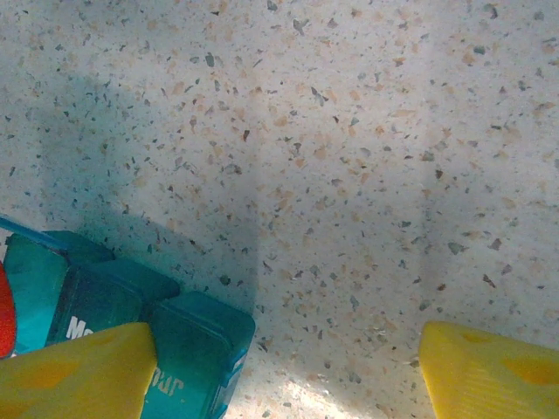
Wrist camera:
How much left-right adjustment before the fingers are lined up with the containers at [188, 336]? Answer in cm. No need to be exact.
3 centimeters left
